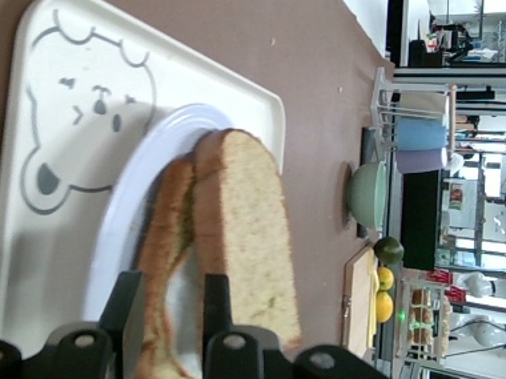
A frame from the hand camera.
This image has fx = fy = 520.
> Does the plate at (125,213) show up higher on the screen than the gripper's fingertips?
yes
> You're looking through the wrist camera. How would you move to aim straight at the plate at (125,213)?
left by 1.2in; up by 0.4in
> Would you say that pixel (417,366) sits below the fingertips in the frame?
yes
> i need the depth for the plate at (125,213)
about 10.3in
